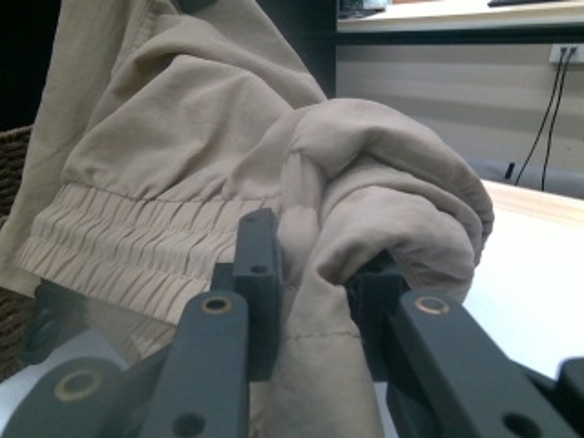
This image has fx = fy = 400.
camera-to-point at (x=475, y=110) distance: 142.1 cm.
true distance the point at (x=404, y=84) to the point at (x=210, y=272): 154.5 cm.
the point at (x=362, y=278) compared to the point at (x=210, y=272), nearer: The point at (x=362, y=278).
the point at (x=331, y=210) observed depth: 10.6 cm.
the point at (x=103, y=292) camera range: 15.9 cm.
